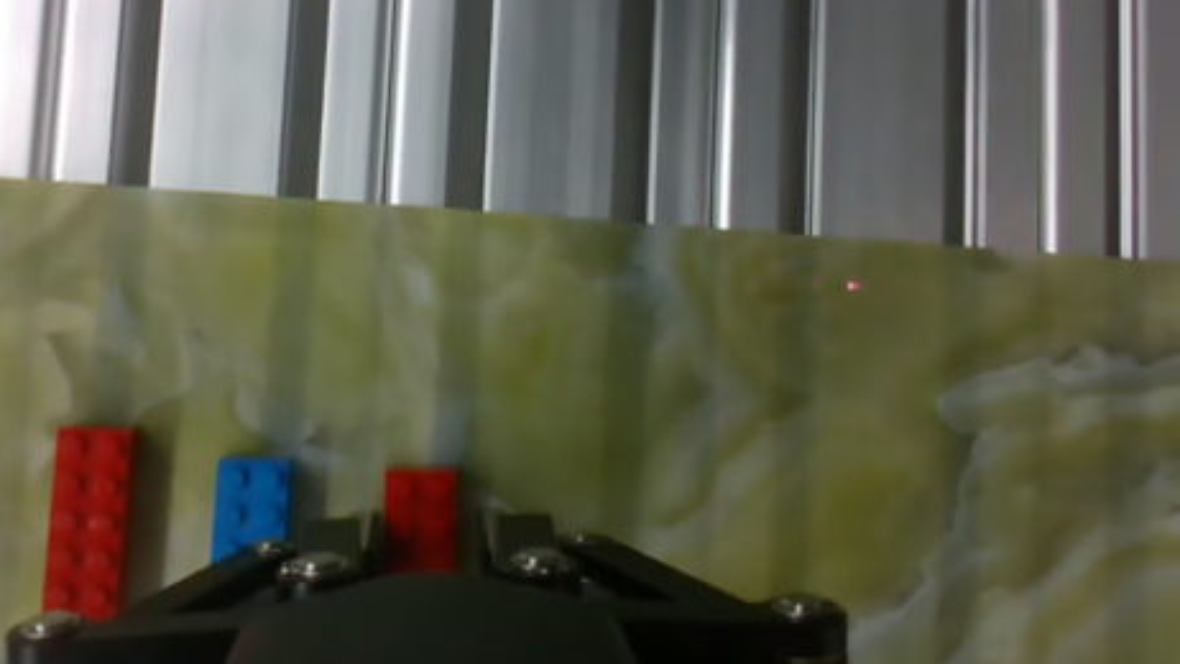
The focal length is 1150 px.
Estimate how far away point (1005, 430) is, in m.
0.268
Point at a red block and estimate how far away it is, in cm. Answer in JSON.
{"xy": [95, 450], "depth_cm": 24.9}
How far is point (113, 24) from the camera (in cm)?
27.1
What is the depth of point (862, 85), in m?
0.276
